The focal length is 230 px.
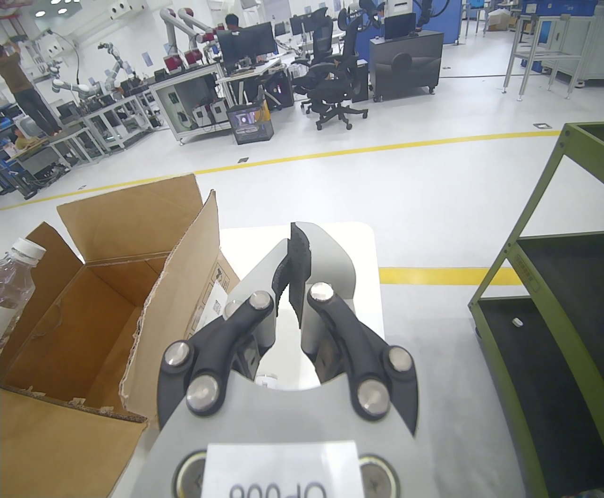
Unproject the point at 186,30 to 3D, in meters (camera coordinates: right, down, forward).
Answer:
(-1.424, -2.889, 2.897)

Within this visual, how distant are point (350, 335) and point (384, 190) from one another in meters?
1.774

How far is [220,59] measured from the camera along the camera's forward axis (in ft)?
9.941

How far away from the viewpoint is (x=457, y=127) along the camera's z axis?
2.093 meters

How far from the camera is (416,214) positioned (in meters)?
1.416

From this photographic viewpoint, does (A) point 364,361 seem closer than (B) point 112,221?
Yes

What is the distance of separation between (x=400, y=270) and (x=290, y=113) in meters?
3.172

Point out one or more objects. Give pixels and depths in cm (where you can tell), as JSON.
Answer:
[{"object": "bottle", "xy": [13, 277]}, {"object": "box", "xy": [118, 282], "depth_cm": 46.6}, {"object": "white table", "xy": [363, 292], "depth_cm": 43.2}, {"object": "green cart", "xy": [547, 282]}]

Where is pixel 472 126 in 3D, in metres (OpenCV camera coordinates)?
(1.757, -1.120, 2.047)

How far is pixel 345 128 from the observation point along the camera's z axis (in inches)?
102.64

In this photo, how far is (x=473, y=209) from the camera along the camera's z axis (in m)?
1.339

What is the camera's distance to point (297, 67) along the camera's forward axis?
12.149ft

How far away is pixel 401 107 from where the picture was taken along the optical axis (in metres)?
2.718

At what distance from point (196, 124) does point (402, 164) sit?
3.179m

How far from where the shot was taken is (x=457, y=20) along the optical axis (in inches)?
153.83

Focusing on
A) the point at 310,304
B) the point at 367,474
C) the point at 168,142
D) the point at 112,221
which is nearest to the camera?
the point at 367,474

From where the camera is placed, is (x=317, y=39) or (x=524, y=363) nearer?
(x=524, y=363)

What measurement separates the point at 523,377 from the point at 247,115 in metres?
3.219
